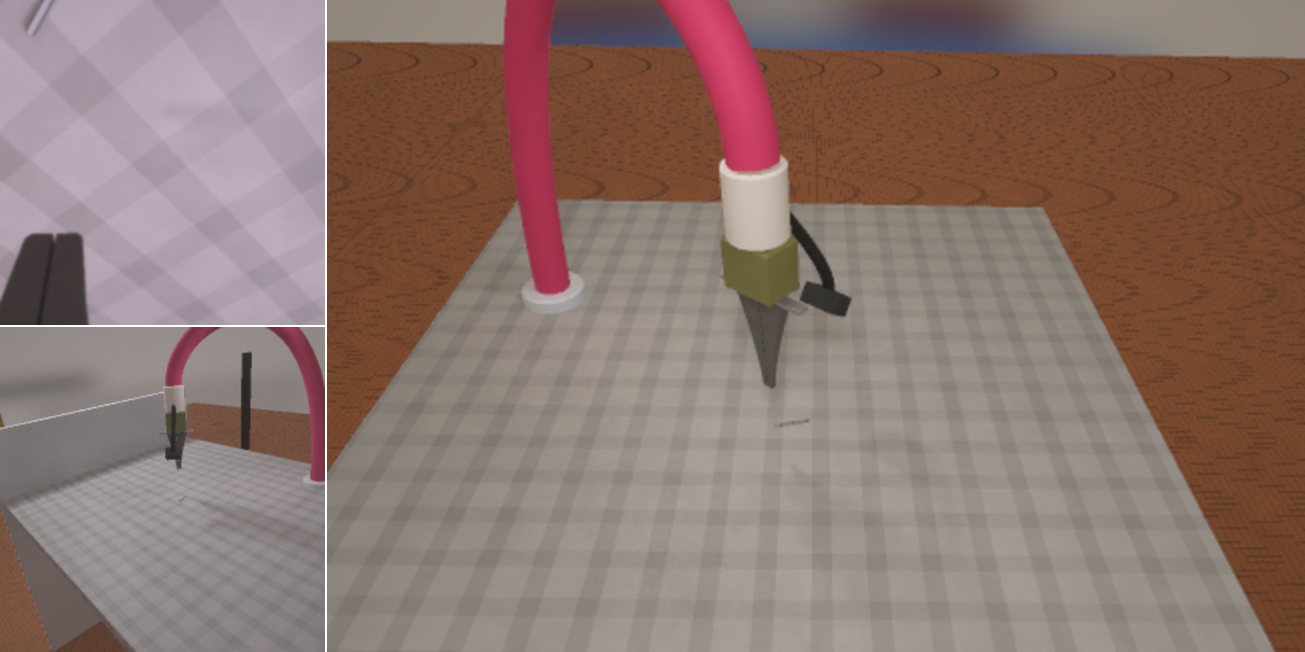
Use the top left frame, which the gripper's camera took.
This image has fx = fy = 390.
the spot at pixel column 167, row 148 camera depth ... 7.5 inches
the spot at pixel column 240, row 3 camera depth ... 6.2 inches
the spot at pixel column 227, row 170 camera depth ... 8.0 inches
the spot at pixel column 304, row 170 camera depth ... 8.2 inches
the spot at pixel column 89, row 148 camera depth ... 7.3 inches
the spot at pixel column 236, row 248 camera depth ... 9.3 inches
